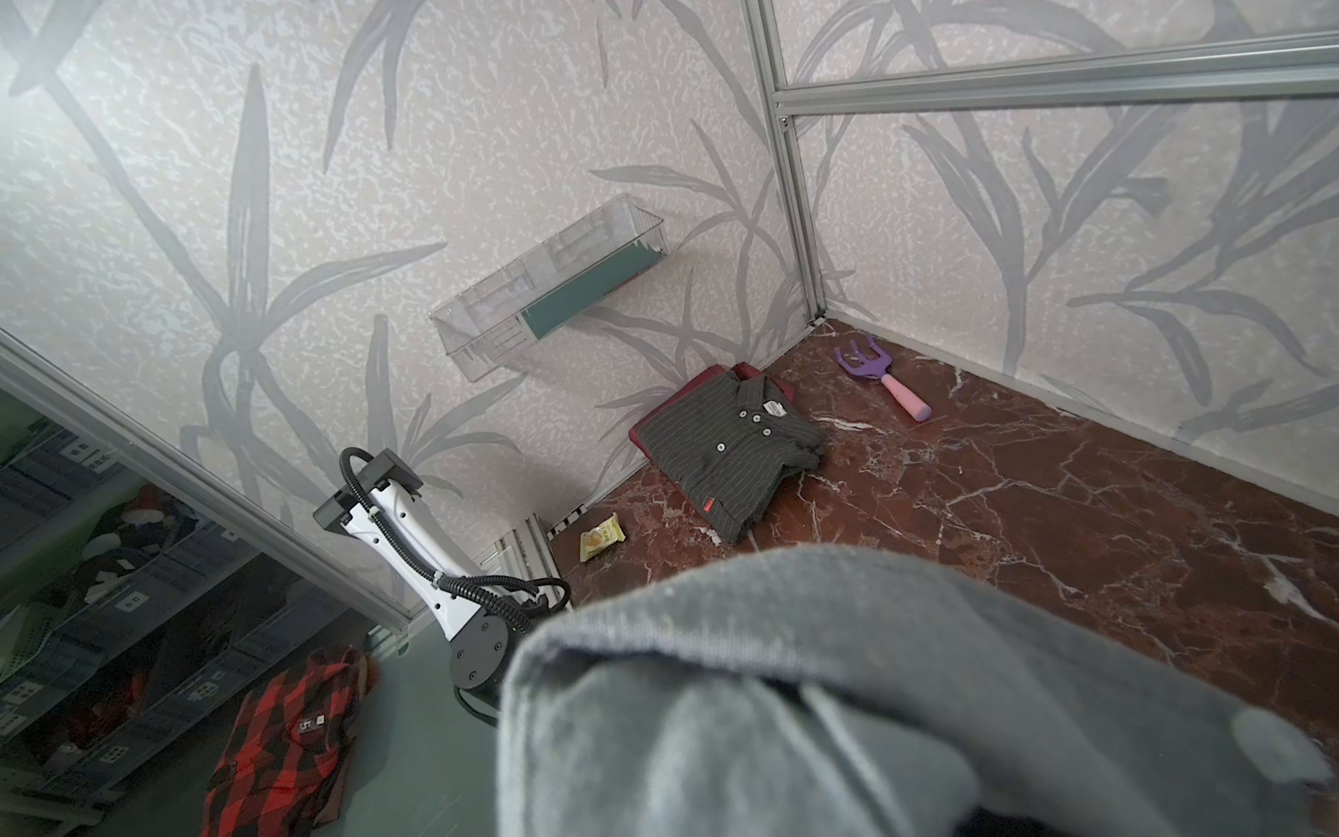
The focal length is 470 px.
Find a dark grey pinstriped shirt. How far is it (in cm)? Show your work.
Position in the image: (718, 443)
Opposite edges: (681, 490), (783, 395)
Size in the image = √((783 - 681)² + (490 - 395)²) = 139 px
Physical size ≈ 23.5 cm
Depth = focal length · physical size / size in the image = 470 · 23.5 / 139 = 79.5 cm
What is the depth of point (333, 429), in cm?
71.4
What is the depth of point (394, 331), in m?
0.696
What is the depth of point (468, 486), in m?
0.855
